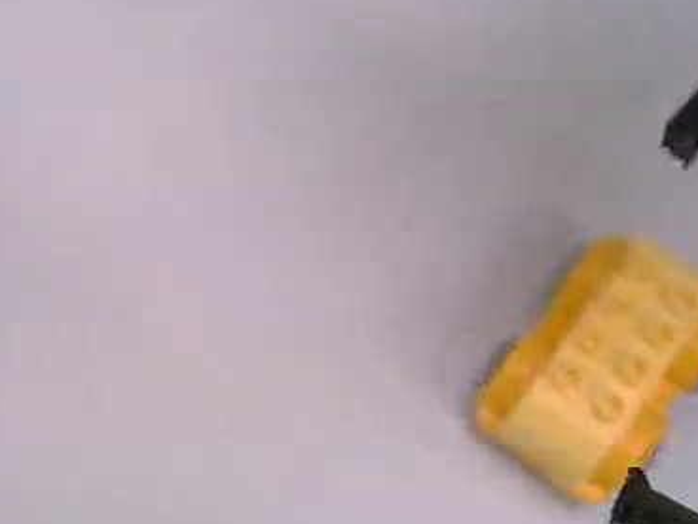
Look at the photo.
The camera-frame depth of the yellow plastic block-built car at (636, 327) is 24.8 cm.
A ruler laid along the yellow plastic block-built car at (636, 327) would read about 8.9 cm.
